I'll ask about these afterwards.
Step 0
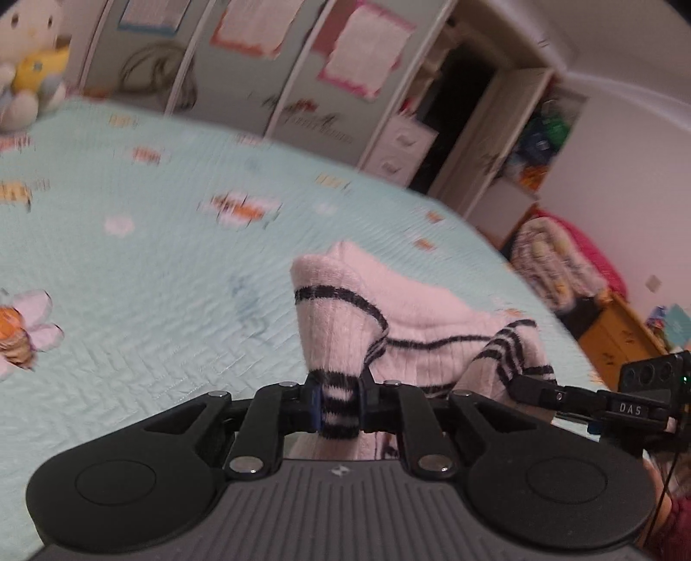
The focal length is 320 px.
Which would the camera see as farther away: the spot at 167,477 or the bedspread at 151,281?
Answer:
That would be the bedspread at 151,281.
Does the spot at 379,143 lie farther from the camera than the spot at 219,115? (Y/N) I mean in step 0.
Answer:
Y
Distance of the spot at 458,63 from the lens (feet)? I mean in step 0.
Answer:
Approximately 10.2 feet.
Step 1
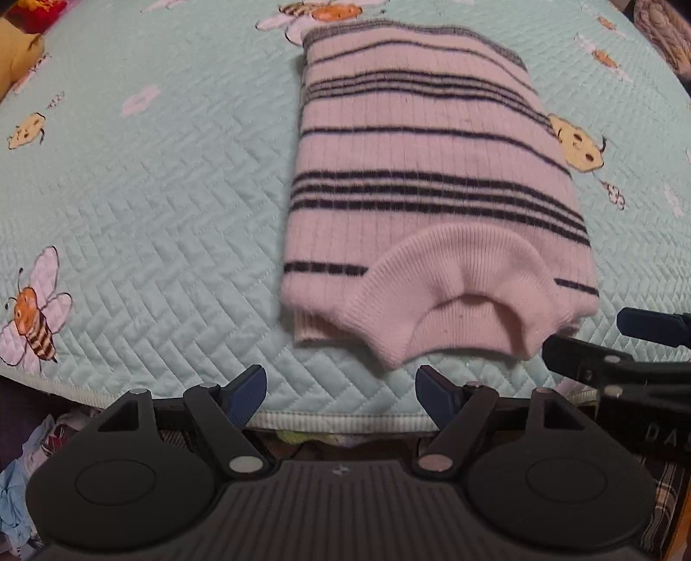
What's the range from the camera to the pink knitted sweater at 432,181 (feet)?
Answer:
Maybe 0.6 feet.
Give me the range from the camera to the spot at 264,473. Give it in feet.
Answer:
About 0.2 feet.
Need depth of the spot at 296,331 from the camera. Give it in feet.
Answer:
That's 0.7 feet.
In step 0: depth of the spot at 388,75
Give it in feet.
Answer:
It's about 5.9 feet away.
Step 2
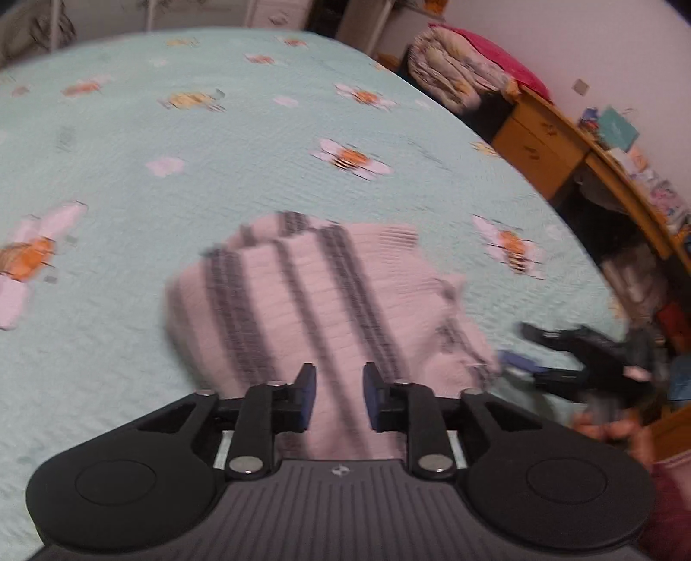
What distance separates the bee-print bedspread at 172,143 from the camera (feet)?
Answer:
Roughly 1.4 feet.
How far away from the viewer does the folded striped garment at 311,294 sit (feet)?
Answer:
It's roughly 0.8 feet from the lens.
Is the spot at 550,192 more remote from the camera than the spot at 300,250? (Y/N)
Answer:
Y
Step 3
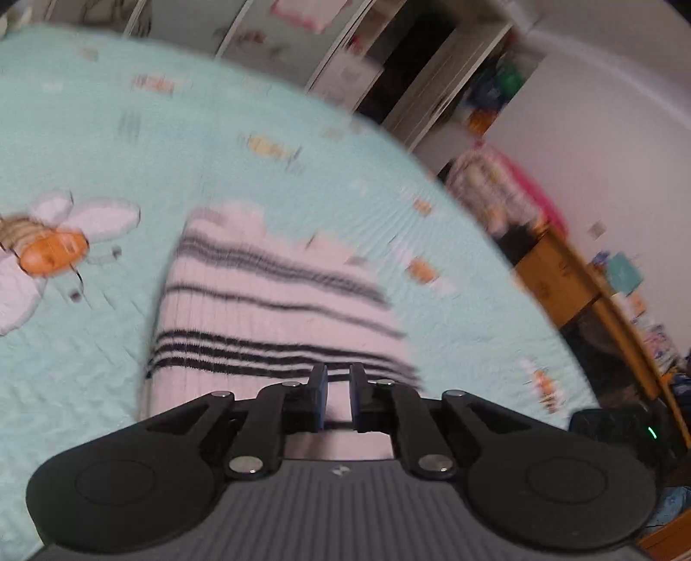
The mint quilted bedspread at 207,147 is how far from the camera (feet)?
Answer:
Looks like 1.4 feet.
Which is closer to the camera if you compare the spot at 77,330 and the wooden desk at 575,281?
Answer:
The closer one is the spot at 77,330.
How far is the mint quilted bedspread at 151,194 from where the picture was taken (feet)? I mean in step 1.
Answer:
Maybe 0.8 feet.
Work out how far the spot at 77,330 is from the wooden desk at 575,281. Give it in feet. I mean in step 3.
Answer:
Somewhere around 5.5 feet.
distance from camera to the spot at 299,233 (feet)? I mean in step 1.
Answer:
0.6 feet from the camera.
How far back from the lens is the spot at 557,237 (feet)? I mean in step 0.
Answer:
The camera is 4.8 feet from the spot at 557,237.
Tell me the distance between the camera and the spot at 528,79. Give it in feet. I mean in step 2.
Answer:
The spot at 528,79 sits about 3.7 feet away.
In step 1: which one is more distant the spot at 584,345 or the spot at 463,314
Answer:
It's the spot at 463,314.
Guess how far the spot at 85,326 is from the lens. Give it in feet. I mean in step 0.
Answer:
The depth is 0.9 feet.
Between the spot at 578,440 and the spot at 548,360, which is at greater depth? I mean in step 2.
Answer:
The spot at 548,360 is the more distant one.
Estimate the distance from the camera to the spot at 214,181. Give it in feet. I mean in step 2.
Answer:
Somewhere near 1.3 feet.
